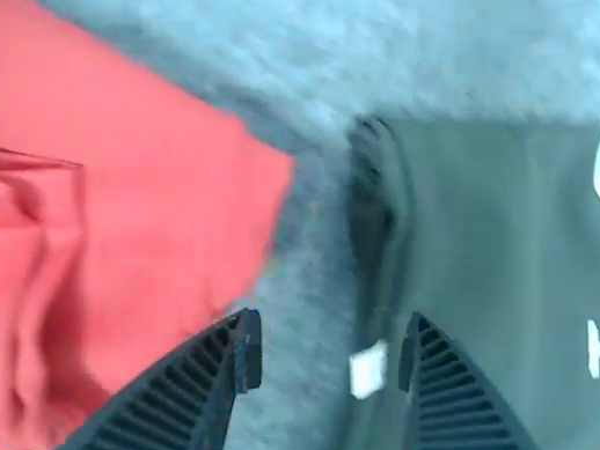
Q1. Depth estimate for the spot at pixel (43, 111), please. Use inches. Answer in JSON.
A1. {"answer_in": 6.5}

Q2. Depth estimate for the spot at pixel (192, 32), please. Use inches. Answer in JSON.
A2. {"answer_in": 6.7}

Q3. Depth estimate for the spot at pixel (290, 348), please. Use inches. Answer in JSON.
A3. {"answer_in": 7.4}

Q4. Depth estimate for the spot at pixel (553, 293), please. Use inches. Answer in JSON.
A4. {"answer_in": 7.3}

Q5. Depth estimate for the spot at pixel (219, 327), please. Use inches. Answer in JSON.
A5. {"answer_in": 4.8}

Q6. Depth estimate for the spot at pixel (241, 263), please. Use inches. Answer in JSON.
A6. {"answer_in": 7.1}

